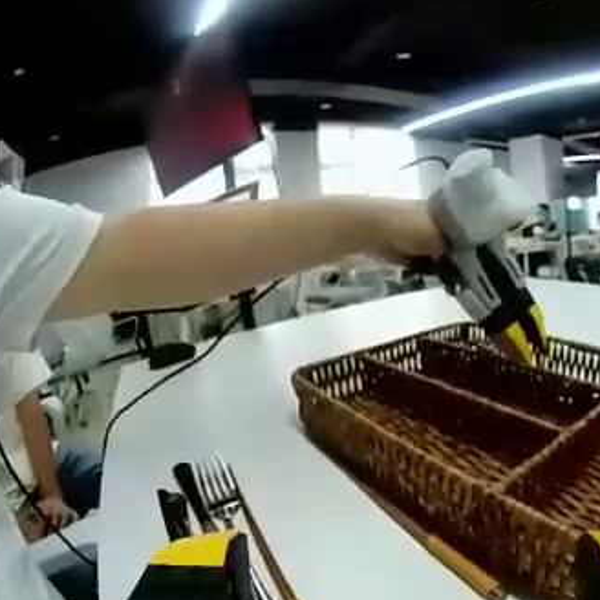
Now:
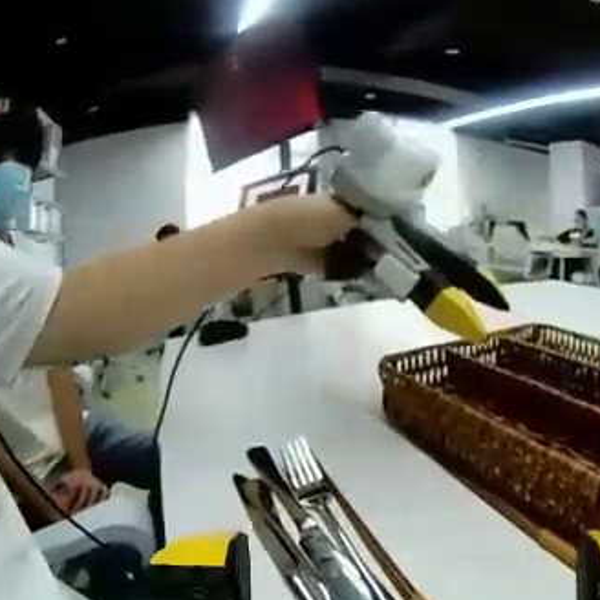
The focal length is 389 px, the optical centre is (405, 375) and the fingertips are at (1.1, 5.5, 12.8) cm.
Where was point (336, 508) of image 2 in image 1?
[241, 517]
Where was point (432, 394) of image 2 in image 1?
[331, 403]
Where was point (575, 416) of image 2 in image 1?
[480, 416]
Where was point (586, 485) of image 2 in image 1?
[457, 490]
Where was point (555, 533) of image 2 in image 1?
[442, 539]
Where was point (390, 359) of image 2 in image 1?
[304, 370]
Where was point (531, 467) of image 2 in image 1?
[415, 473]
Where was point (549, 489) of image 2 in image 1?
[434, 495]
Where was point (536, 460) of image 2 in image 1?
[418, 465]
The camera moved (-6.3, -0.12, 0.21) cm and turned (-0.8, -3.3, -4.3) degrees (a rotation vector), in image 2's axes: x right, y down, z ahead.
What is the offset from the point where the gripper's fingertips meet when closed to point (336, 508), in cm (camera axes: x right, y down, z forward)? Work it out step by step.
Match in image 1: (241, 517)
Lens distortion: too large to triangulate
Estimated depth ≈ 24.9 cm
Right of the camera ≈ -4.7 cm
Down from the camera ≈ 9.0 cm
Offset = (right, down, depth) − fingertips = (-4.7, 9.0, 24.9) − (1.1, 5.5, 12.8) = (-5.8, 3.5, 12.1) cm
Would the fingertips close on that exact spot? no
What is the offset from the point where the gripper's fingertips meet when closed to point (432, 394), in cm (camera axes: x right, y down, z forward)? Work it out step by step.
Match in image 1: (331, 403)
Lens distortion: small
With the camera's turn undone = (331, 403) rotated by (0.8, 3.3, 4.3) degrees = (352, 393)
Parallax in x = 352 − 432 = -80 px
Pixels from centre = 352 − 405 = -53 px
Depth = (focal length × move right − pixels from centre × move ahead) ÷ parallax = (389 × (-6.3) − (-53) × 0.21) ÷ (-80) = (-2450.7 − (-11.13)) ÷ (-80) = -2439.57 ÷ (-80) = 30.5 cm
Right of the camera = (x − centre x) × depth ÷ focal length = (432 − 405) × 30.5 ÷ 389 = 2.1 cm
Down from the camera = (y − centre y) × depth ÷ focal length = (394 − 375) × 30.5 ÷ 389 = 1.5 cm
Offset = (right, down, depth) − fingertips = (2.1, 1.5, 30.5) − (1.1, 5.5, 12.8) = (1.0, -4.0, 17.7) cm
Would the fingertips close on that exact spot? no
